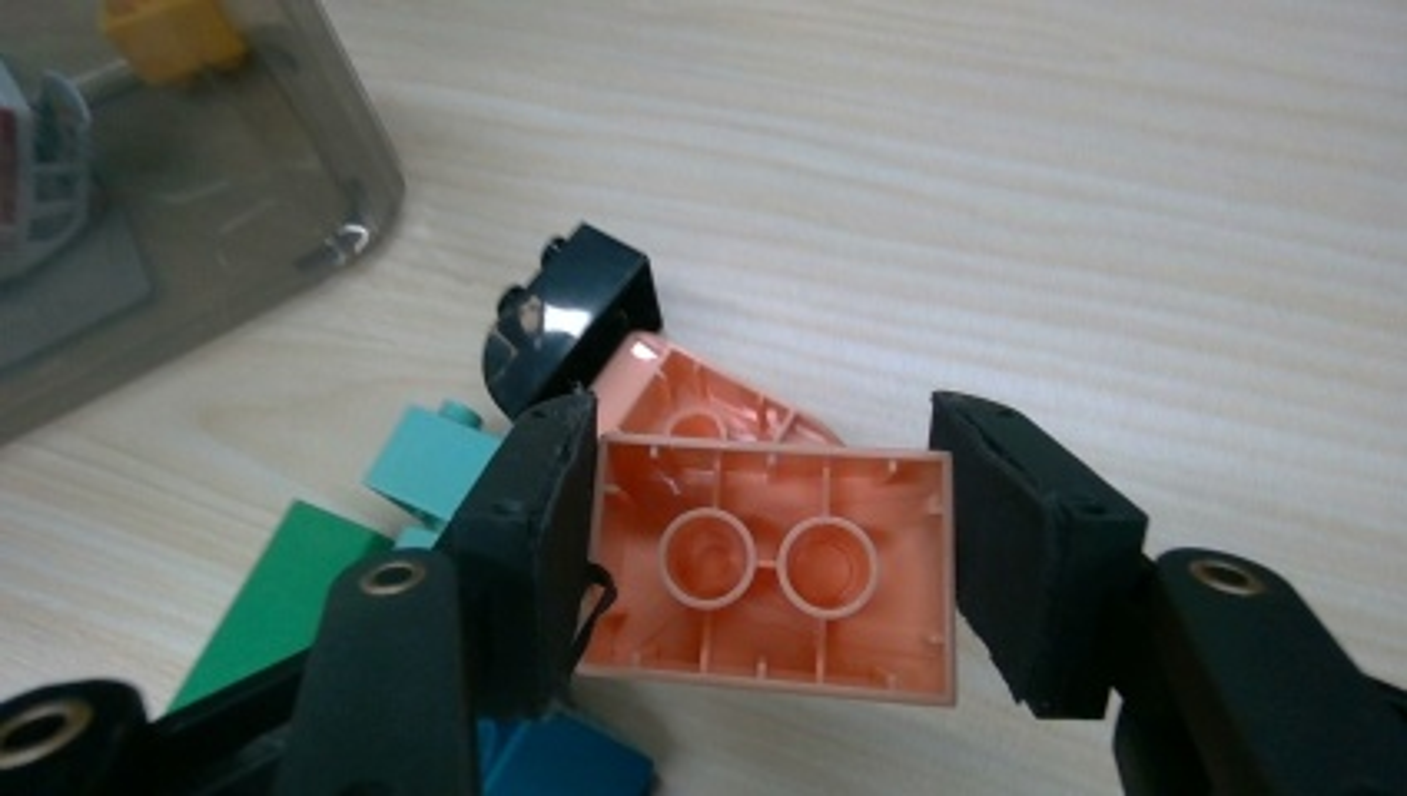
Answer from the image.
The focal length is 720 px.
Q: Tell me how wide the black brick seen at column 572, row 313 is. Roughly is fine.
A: 1 inch
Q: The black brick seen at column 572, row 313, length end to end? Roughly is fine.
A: 2 inches
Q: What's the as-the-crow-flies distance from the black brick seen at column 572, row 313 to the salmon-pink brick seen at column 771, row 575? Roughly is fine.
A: 3 inches
